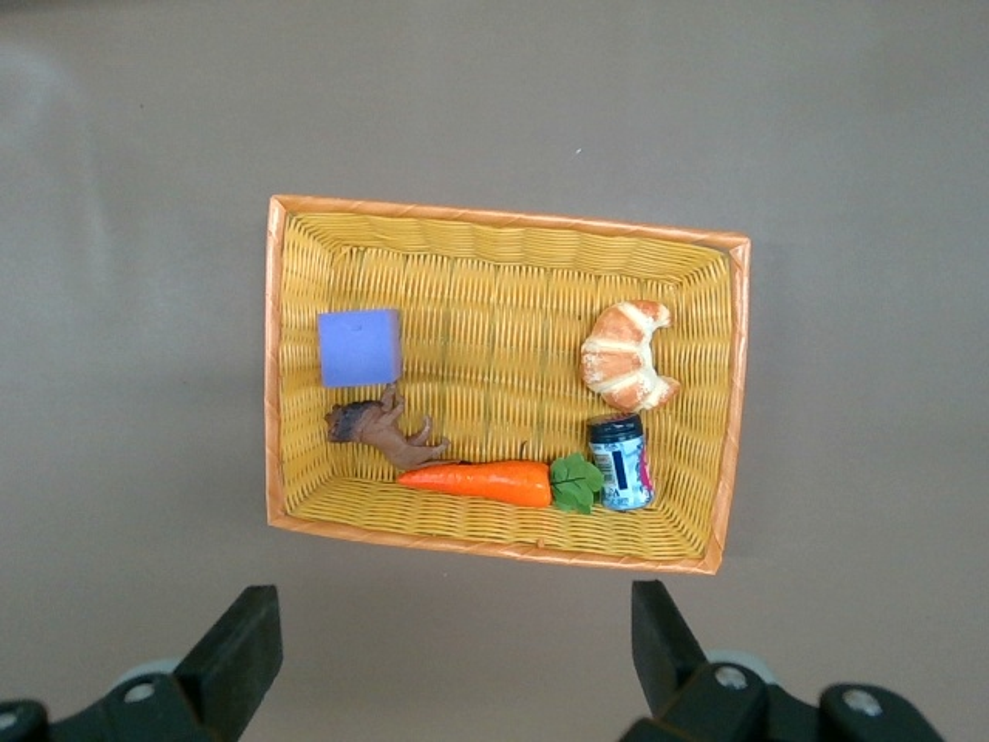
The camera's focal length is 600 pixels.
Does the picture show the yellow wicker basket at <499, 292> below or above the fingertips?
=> Above.
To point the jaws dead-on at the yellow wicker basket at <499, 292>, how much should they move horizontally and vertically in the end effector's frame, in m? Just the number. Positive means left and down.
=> -0.016, -0.088
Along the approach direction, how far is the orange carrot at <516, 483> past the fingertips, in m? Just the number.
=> 0.366
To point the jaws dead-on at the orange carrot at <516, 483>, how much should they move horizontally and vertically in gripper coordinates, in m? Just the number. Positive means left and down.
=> -0.031, 0.081
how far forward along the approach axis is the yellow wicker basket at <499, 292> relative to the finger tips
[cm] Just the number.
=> 39.6
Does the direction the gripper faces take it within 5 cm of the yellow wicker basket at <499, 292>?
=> Nope.
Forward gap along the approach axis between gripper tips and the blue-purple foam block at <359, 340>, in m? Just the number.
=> 0.342
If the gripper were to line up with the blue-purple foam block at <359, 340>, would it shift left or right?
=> left
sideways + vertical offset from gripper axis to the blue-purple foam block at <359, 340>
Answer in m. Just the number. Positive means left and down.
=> 0.101, -0.048
